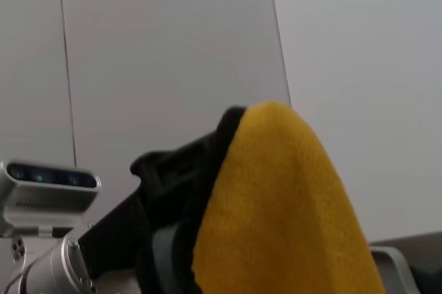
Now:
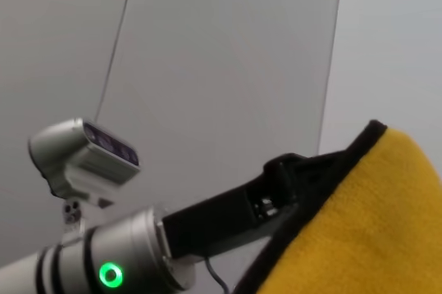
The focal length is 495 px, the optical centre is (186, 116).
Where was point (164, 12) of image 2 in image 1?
[99, 0]
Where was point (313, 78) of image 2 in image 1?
[259, 16]
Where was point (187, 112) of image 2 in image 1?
[151, 87]
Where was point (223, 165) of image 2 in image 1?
[200, 123]
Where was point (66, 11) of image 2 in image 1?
[5, 29]
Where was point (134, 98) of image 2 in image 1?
[98, 90]
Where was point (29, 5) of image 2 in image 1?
out of view
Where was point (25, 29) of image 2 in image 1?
out of view
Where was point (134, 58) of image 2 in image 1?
[85, 53]
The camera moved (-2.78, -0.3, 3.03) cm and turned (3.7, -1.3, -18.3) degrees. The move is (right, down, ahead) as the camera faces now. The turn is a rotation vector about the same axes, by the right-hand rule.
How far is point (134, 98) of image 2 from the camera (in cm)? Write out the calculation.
Same point in image 1: (98, 90)
Lens distortion: small
With the camera's turn undone = (98, 90) rotated by (-3.7, 1.3, 18.3) degrees = (117, 97)
Shift in x = 117 - 134 = -17 px
Pixels from centre = 117 - 186 = -69 px
Depth = (focal length · move right - pixels from centre · move ahead) / shift = (495 · (-2.78) - (-69) · 3.03) / (-17) = (-1376.1 - (-209.07)) / (-17) = -1167.03 / (-17) = 68.6 cm
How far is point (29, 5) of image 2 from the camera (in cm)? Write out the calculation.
Same point in image 1: out of view, so can't triangulate
Estimated depth ≈ 62.9 cm
